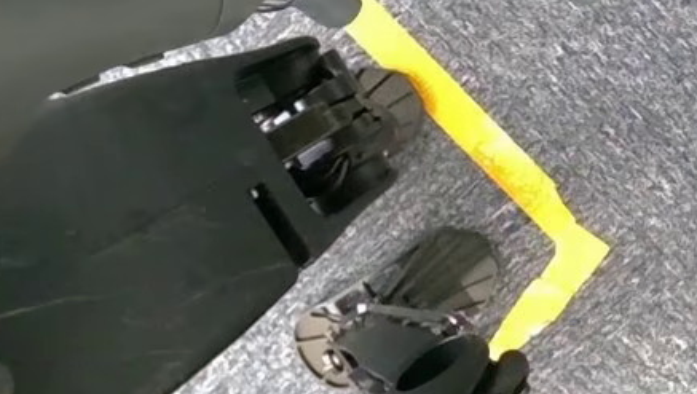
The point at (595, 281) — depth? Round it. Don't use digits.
Twenty-one inches.

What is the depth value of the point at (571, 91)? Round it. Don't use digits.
Twenty inches.

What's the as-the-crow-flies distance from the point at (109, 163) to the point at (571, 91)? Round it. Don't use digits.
Sixteen inches.

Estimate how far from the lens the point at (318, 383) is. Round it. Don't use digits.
Twenty-three inches.

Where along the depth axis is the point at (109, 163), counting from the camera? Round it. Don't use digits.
Seven inches.

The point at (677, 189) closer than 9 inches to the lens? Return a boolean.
False

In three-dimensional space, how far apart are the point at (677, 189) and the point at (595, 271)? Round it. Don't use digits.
Four inches.

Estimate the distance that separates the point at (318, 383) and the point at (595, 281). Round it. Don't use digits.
Nine inches.

